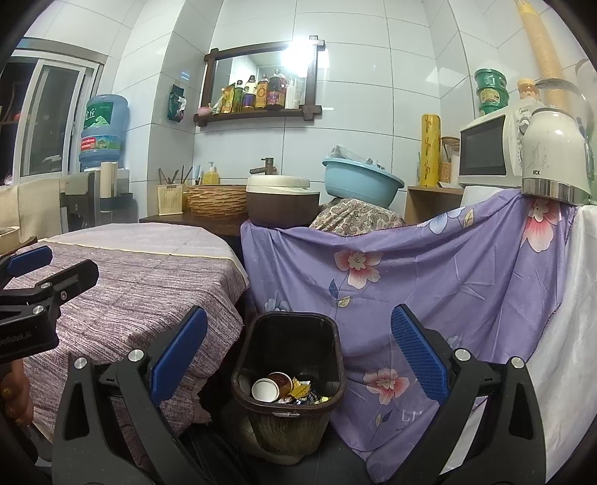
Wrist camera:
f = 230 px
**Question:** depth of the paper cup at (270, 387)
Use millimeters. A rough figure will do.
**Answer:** About 459 mm from the camera.

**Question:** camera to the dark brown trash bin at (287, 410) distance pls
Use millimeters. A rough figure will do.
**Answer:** I'd say 297 mm.

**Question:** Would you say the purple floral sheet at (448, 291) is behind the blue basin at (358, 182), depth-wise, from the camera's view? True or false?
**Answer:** false

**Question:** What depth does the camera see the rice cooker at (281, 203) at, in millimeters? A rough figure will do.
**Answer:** Its depth is about 763 mm.

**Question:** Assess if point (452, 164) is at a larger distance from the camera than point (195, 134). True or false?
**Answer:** false

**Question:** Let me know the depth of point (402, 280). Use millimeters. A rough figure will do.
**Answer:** It's 536 mm away.

